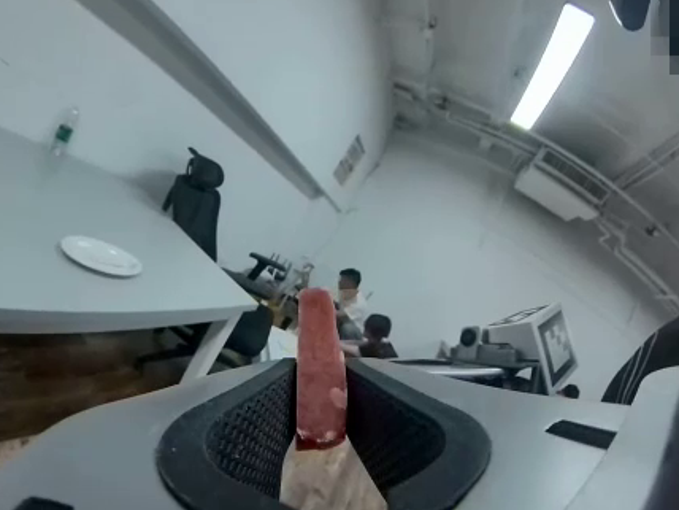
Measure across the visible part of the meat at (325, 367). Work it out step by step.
Physical span ≈ 2.0 cm
Opposite edges: (297, 367), (345, 367)
Span in the image = 345 − 297 = 48 px
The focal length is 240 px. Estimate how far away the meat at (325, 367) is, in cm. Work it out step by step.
Distance = focal length × physical span ÷ span in the image = 240 × 2.0 ÷ 48 = 10.0 cm
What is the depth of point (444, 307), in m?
2.572
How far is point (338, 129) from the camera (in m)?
2.121
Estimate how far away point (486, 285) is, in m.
2.459
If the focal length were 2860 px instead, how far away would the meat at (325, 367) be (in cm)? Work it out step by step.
Distance = focal length × physical span ÷ span in the image = 2860 × 2.0 ÷ 48 = 119.2 cm
